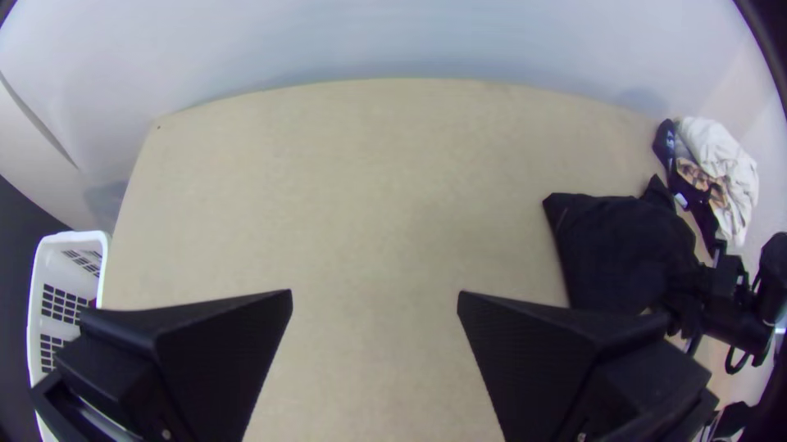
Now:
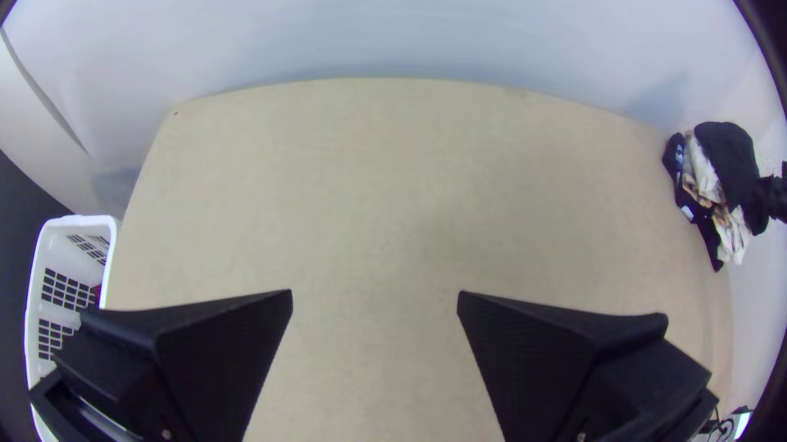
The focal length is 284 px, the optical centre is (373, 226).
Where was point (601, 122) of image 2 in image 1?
[592, 110]
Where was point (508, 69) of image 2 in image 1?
[494, 61]
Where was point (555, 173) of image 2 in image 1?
[546, 165]
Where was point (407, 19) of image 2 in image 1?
[387, 16]
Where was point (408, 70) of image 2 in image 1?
[392, 69]
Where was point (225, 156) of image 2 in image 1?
[211, 166]
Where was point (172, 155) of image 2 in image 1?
[160, 168]
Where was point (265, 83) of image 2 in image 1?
[248, 89]
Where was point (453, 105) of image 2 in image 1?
[439, 101]
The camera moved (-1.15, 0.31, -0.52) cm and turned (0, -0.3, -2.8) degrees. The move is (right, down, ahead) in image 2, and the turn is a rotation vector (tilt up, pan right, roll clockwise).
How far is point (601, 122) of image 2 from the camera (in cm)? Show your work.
Match in image 1: (592, 110)
Lens distortion: too large to triangulate
Estimated depth ≈ 36.5 cm
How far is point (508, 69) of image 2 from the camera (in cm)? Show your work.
Match in image 1: (494, 61)
Lens distortion: too large to triangulate
Estimated depth ≈ 38.3 cm
